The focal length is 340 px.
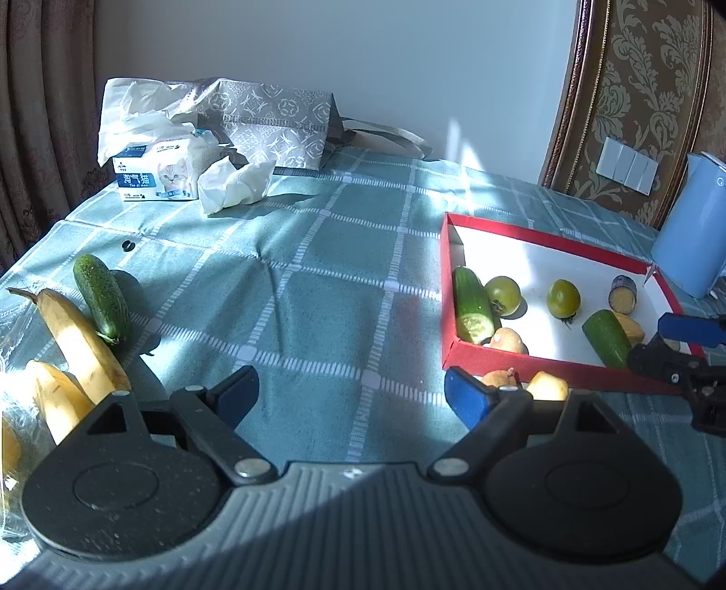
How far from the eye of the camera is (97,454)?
0.053 meters

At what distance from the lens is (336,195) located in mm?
423

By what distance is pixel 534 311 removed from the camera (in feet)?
0.932

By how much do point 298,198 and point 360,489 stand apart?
15.45 inches

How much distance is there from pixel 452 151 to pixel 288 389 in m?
0.685

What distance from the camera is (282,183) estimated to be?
44.4cm

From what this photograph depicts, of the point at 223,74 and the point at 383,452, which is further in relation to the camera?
the point at 223,74

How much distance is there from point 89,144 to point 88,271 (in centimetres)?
88.9

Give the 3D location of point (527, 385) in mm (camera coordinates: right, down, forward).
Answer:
(133, 74, 225)

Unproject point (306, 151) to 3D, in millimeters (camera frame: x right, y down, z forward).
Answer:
(-65, -194, 452)

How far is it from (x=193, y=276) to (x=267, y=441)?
0.174 meters

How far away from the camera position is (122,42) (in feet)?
1.973

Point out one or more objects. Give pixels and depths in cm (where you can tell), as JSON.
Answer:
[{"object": "tissue pack", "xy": [157, 175], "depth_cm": 36.2}, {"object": "small cucumber", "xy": [101, 297], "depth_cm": 21.5}, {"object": "blue jug", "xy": [694, 227]}, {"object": "patterned bag", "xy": [272, 123], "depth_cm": 44.6}]

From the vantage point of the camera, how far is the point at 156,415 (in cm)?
8.3

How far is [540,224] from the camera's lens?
0.429 m

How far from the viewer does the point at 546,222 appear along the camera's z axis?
445 millimetres

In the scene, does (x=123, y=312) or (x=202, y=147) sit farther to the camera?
(x=202, y=147)

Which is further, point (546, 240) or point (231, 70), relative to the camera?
point (231, 70)
